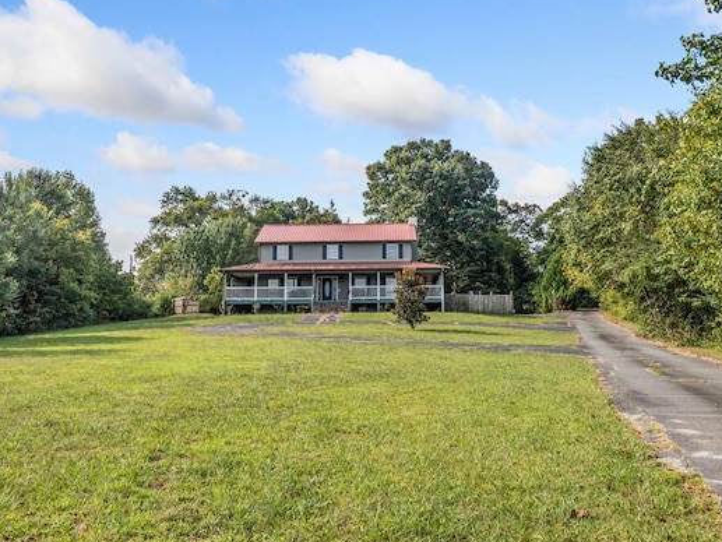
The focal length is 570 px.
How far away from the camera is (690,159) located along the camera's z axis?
12.4 meters

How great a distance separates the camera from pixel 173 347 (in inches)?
625

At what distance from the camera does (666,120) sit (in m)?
19.1

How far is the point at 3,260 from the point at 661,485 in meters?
25.1

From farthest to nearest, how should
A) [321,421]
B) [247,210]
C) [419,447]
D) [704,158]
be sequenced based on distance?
1. [247,210]
2. [704,158]
3. [321,421]
4. [419,447]

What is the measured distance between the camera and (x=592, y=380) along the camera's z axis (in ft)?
36.5

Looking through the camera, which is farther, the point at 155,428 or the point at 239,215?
the point at 239,215

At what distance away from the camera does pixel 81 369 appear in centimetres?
1096

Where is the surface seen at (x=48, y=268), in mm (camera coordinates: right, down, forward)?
(-16460, -109, 29564)

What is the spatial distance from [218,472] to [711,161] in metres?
10.5

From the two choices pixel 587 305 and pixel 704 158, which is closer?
pixel 704 158

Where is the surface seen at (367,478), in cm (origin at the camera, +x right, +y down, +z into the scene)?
(6, 177, 488)

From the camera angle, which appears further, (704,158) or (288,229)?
(288,229)

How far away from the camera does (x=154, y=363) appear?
1195 cm

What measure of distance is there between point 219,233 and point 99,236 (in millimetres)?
17629

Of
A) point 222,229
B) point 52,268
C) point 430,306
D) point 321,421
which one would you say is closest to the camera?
point 321,421

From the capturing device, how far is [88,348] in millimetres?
15366

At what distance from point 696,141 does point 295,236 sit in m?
28.9

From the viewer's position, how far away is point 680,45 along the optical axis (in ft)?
36.5

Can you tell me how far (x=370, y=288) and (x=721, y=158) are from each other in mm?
26145

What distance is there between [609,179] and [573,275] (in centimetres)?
1424

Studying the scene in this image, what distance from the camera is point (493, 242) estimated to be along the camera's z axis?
48.4 metres

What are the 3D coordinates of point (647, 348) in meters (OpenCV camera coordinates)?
(9.47, 2.57, 19.16)
